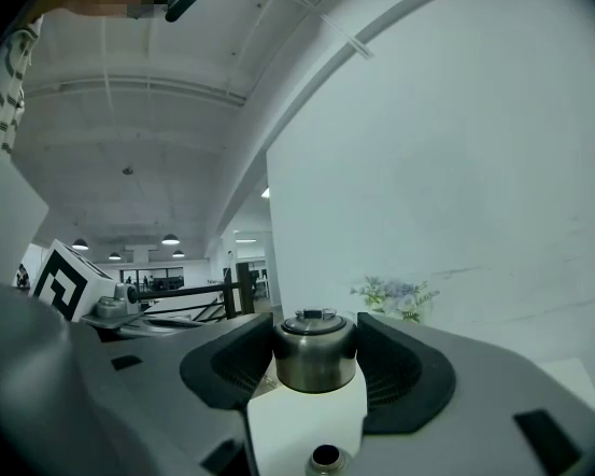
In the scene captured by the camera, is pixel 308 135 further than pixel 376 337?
Yes

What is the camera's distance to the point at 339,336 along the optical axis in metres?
0.090

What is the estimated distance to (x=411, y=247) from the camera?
423mm

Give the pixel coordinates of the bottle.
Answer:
(325,460)

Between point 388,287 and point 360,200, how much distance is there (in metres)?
0.331

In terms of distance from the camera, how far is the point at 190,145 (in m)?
2.737

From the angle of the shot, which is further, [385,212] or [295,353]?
[385,212]

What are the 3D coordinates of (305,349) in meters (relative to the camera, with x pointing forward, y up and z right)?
(0.086, -0.066, 0.003)

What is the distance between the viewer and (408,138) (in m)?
0.401

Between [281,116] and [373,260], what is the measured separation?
1129 millimetres

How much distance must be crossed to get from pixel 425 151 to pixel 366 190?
9.50 inches

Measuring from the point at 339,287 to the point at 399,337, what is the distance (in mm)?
648

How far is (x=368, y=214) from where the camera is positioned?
550 mm

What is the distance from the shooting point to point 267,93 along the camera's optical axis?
1296 millimetres

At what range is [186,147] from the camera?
8.885 ft

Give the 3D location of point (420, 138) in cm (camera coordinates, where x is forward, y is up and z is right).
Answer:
(36.9, 30.8, 37.2)

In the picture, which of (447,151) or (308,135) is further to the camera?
(308,135)

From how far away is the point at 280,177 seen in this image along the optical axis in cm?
112.0

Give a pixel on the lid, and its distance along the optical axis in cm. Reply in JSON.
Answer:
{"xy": [314, 325], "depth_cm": 9.7}
